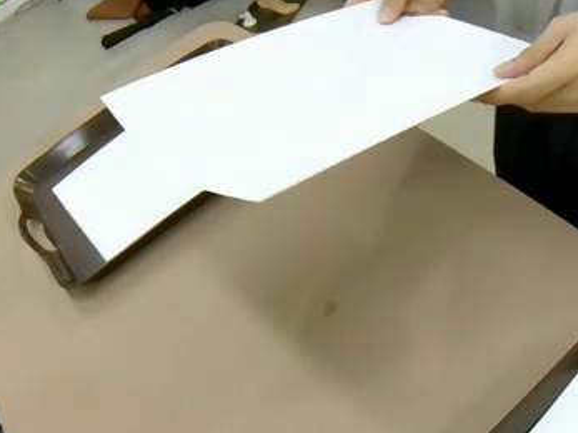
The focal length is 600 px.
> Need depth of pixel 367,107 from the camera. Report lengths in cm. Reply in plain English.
The camera sees pixel 367,107 at a depth of 41.7 cm.
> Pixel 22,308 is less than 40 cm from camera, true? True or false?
False.
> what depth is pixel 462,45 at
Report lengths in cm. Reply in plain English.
Relative to the camera, pixel 462,45 sits at a depth of 49.2 cm.
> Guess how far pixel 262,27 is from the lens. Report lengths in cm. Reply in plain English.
The depth of pixel 262,27 is 261.1 cm.
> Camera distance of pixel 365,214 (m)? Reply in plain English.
Pixel 365,214 is at a depth of 0.648 m.
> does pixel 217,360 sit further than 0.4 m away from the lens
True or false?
True.
